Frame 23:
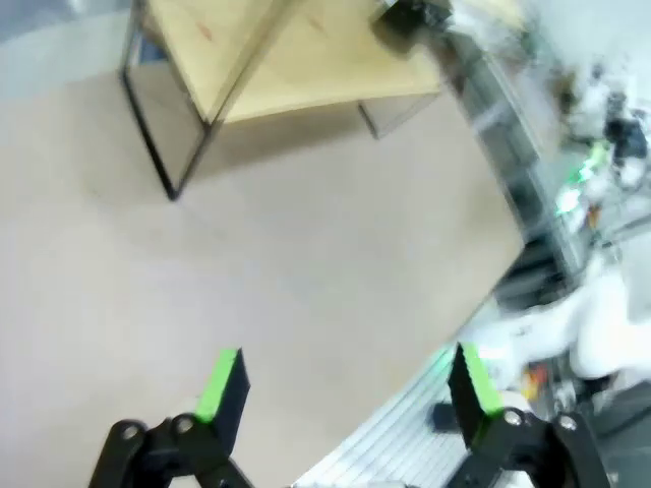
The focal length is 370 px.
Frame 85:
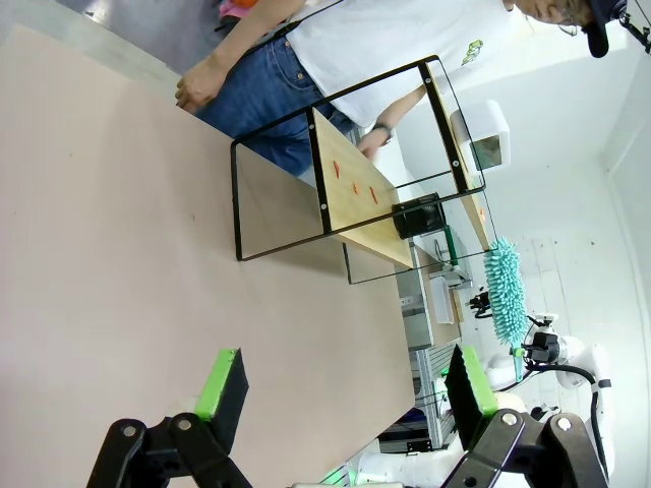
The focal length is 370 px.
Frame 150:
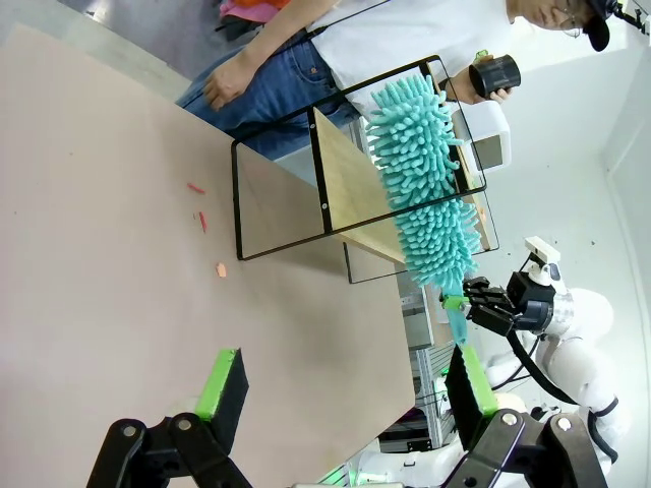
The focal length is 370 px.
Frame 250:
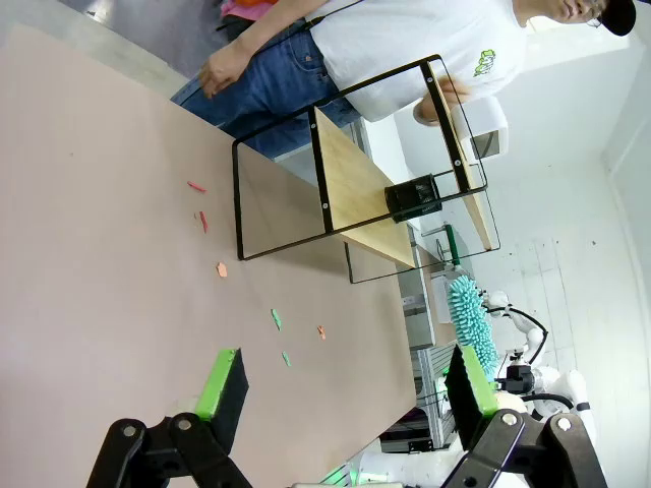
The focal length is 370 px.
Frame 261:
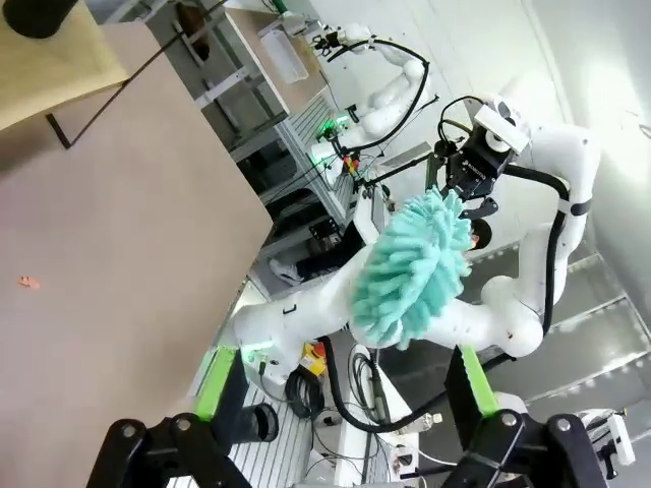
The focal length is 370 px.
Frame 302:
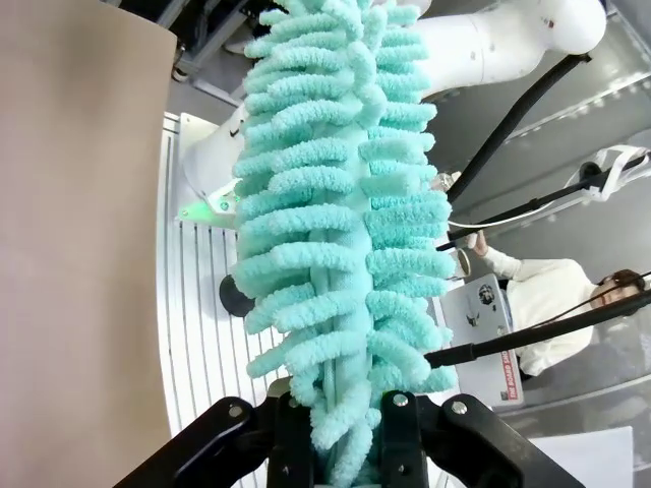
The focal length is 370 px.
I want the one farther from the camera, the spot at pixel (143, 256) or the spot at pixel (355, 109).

The spot at pixel (143, 256)

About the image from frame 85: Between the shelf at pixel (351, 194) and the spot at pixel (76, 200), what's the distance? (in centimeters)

39.4 cm

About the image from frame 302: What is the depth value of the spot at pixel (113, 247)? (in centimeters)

39.2 cm

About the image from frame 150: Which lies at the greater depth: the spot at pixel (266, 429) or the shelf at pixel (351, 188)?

The shelf at pixel (351, 188)

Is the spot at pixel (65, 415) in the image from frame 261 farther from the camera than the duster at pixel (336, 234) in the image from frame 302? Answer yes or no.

Yes

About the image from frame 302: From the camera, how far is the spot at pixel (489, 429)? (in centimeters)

8.8 cm

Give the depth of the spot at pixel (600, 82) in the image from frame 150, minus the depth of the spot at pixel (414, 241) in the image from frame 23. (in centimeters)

145.1 cm

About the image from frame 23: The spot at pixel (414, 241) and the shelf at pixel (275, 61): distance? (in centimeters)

43.3 cm

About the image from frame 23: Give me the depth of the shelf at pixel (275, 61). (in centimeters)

35.7 cm

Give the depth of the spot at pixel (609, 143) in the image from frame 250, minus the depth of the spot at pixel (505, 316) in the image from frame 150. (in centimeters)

243.9 cm

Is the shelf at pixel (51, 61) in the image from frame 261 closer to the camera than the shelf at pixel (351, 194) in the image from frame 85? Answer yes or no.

Yes

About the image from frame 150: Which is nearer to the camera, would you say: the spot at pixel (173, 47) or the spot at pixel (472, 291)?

The spot at pixel (472, 291)

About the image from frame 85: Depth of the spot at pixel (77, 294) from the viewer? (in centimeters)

30.7 cm

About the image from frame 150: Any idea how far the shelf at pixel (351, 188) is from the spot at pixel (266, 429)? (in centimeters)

39.2 cm

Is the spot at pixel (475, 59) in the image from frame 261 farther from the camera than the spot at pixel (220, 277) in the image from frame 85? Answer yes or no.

Yes

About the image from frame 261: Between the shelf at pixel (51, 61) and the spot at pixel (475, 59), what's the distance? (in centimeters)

326.8 cm

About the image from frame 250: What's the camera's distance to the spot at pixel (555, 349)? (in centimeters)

299.5 cm

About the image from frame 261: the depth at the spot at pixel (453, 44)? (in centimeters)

266.6 cm

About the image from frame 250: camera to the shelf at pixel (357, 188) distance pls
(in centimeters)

59.6 cm

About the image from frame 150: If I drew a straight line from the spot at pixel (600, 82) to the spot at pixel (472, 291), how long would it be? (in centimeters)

295.0 cm

